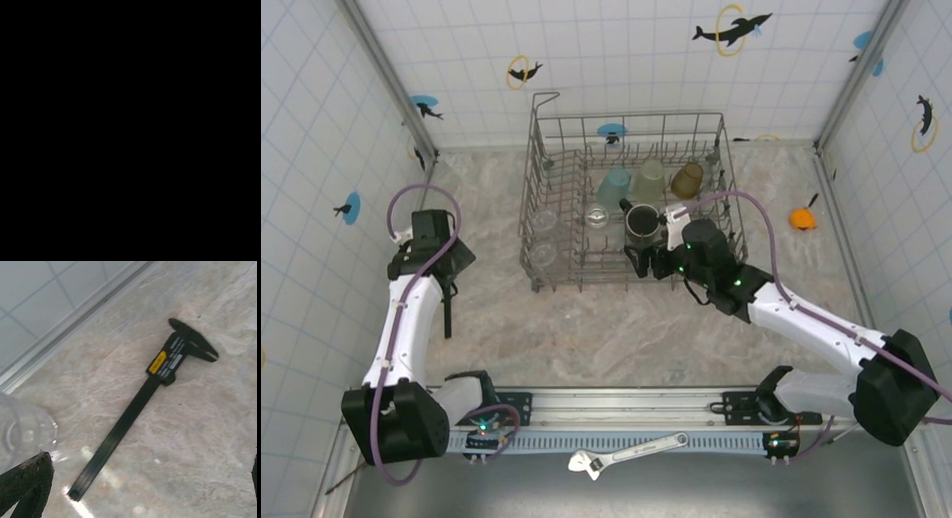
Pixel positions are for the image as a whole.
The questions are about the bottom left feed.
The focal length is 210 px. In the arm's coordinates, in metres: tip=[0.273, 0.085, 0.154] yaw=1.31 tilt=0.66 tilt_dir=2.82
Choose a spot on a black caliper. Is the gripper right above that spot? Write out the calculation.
Black caliper: pixel (131, 413)
Where the gripper would land: (146, 442)
Error right in the picture ≈ -0.017 m
Error up in the picture ≈ 0.034 m
Picture right, in the arm's axes = (cos(yaw), sin(yaw)) = (cos(1.31), sin(1.31)) = (0.258, 0.966)
Picture up, in the arm's axes = (-sin(yaw), cos(yaw)) = (-0.966, 0.258)
Move = error right * picture right + error up * picture up = -0.017 * (0.258, 0.966) + 0.034 * (-0.966, 0.258) = (-0.037, -0.008) m
Target = tip + move = (0.273, 0.085) + (-0.037, -0.008) = (0.236, 0.077) m
Distance to move = sqrt((-0.037)^2 + (-0.008)^2) = 0.038 m
Lined up (within 0.02 m)? 0.038 >= 0.02, so no
